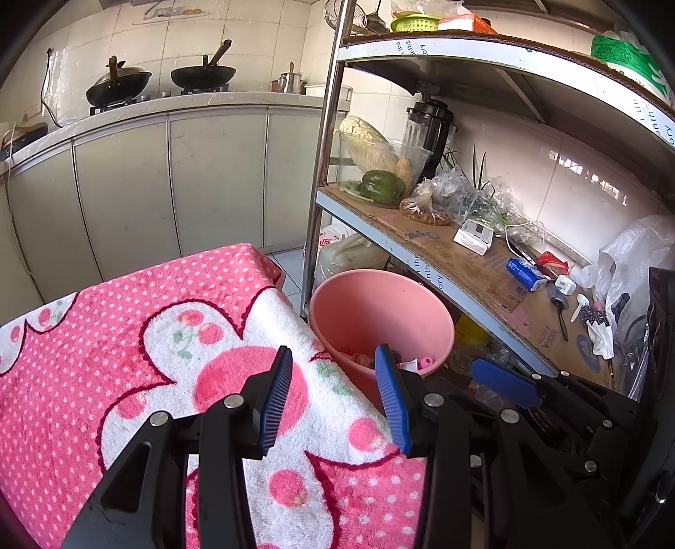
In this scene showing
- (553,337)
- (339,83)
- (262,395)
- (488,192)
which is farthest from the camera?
(488,192)

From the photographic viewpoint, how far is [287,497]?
148mm

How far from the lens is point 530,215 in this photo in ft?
1.800

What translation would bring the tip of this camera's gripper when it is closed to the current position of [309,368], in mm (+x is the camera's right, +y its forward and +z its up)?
(-25, 111, -43)

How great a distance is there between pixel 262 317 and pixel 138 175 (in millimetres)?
866

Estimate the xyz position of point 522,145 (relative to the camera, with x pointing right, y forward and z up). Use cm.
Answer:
(51.3, 49.8, 39.0)

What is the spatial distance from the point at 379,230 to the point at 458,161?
0.433m

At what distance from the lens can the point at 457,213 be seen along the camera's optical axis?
0.562 m

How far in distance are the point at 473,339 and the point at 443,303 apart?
29.2 cm

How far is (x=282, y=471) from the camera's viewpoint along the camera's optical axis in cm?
16.6

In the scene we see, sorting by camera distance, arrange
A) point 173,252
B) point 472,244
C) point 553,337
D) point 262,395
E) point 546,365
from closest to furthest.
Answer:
1. point 262,395
2. point 546,365
3. point 553,337
4. point 472,244
5. point 173,252

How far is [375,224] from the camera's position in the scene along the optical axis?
505mm

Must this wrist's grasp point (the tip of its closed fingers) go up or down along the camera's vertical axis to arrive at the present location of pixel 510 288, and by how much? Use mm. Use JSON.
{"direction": "up", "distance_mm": 33}

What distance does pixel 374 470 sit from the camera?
172 millimetres

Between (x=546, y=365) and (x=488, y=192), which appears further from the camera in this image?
(x=488, y=192)

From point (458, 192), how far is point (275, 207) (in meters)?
0.831

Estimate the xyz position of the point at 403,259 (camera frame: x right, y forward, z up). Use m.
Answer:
(0.129, 0.479, 0.052)

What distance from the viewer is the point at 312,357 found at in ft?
0.820

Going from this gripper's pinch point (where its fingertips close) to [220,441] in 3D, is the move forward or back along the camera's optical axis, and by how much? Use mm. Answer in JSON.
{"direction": "back", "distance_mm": 74}

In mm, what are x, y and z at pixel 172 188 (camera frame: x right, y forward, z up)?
(-622, 799, 379)

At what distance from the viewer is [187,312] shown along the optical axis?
28.4 cm

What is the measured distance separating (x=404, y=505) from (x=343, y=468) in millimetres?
61

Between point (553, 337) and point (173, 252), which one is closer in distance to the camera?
point (553, 337)

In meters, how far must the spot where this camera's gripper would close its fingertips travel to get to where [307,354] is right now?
0.128

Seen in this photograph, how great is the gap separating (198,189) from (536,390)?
1097 millimetres

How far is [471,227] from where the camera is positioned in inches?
18.73

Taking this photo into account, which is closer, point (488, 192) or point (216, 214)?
point (488, 192)
